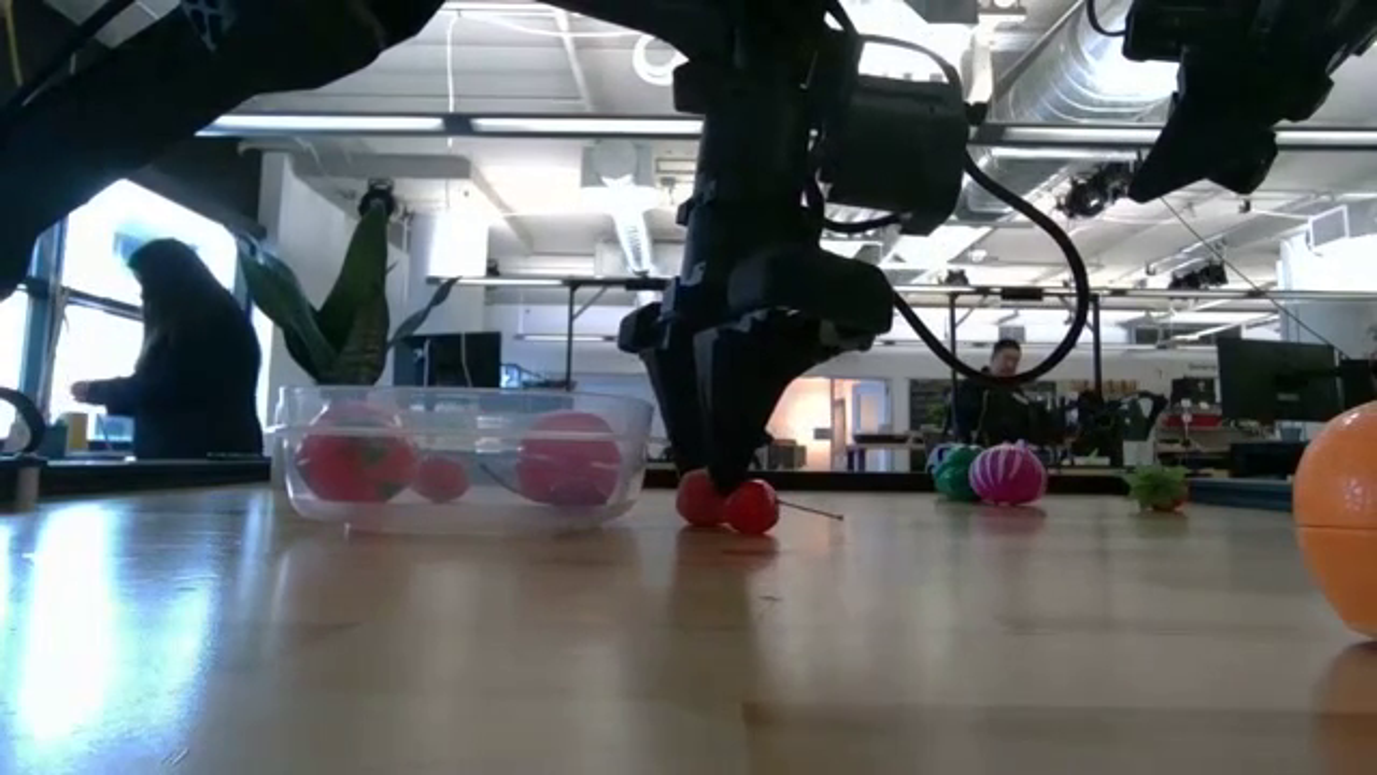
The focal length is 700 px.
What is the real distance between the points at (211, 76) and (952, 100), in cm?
38.8
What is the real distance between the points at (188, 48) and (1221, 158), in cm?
55.9
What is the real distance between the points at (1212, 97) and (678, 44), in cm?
29.6
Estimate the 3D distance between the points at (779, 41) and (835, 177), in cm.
7.2
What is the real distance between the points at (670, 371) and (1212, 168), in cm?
32.6
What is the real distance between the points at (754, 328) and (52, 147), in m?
0.37
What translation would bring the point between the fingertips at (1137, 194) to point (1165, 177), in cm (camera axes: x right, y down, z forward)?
0.8, -0.7, -1.1
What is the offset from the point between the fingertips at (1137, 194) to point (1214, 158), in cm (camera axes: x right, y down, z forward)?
3.0, -1.5, -1.9
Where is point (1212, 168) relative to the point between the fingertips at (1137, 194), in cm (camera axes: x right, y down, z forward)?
3.7, -1.2, -0.8
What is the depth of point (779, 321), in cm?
30.9
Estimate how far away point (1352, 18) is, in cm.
32.0
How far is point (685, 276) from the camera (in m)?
0.35
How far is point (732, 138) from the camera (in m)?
0.35
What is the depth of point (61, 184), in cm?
37.1
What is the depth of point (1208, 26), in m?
0.40
